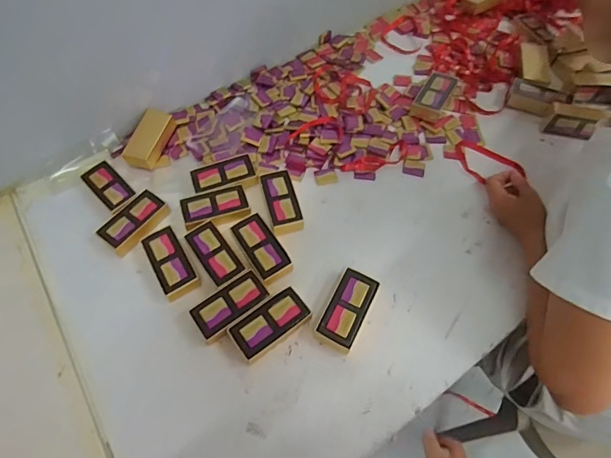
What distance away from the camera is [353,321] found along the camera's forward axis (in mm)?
592

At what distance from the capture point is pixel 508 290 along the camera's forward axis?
633 millimetres

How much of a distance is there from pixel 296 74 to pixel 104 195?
0.476 meters

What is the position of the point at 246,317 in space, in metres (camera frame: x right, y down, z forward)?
(-0.086, 0.129, 0.590)

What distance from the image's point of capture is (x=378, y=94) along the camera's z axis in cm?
83.8

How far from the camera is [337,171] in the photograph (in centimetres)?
75.4

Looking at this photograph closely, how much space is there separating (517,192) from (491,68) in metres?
0.374

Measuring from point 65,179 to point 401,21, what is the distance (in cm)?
84.4

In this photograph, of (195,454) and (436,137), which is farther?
(436,137)

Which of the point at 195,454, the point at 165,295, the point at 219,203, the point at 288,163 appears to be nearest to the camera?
the point at 195,454

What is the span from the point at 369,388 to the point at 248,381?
16.8 centimetres

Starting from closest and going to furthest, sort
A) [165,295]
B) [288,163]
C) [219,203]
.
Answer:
1. [165,295]
2. [219,203]
3. [288,163]

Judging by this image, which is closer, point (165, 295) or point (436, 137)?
point (165, 295)

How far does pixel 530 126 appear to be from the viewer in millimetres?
815

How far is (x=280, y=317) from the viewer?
0.591 meters

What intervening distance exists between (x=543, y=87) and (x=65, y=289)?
98.5 centimetres

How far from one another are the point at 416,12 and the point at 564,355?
2.755ft

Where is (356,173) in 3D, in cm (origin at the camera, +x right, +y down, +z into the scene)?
(9.4, -10.5, 75.1)

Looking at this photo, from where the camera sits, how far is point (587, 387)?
0.527m

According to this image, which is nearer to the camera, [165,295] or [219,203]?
[165,295]

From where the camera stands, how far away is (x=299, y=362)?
23.16 inches

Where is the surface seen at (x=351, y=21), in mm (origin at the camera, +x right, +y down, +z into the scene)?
(127, -568, 1072)

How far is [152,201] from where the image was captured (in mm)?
687
